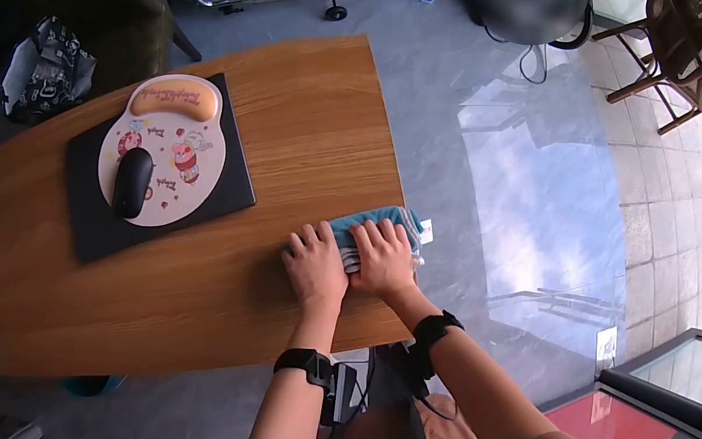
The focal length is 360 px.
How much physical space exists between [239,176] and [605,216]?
1587 mm

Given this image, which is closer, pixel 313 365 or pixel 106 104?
pixel 313 365

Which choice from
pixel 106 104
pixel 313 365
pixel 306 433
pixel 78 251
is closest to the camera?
pixel 306 433

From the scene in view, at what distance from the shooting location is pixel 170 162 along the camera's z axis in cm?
48.7

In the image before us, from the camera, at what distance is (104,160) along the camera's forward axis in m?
0.48

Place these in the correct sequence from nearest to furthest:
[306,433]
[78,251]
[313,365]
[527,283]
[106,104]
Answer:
1. [306,433]
2. [313,365]
3. [78,251]
4. [106,104]
5. [527,283]

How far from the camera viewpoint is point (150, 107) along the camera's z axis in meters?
0.48

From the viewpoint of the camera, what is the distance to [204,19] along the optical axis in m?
1.21

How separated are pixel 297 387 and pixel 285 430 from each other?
48 millimetres

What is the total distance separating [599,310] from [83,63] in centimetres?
216.0

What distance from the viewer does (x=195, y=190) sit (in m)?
0.49

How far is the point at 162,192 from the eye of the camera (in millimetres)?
480

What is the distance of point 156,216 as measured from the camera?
18.65 inches

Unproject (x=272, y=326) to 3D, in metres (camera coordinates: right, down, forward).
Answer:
(-0.115, 0.158, 0.506)

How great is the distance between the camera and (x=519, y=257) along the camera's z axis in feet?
4.25

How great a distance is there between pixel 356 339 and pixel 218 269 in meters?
0.22

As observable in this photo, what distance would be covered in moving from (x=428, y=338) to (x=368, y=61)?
0.42m

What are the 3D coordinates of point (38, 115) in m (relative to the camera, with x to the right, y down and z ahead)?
(-0.841, -0.324, 0.678)

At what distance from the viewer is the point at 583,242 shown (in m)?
1.33

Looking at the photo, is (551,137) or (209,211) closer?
(209,211)

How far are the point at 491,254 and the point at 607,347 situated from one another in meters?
0.84

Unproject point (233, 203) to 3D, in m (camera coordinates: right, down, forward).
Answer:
(-0.168, -0.025, 0.495)

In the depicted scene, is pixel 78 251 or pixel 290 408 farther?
pixel 78 251
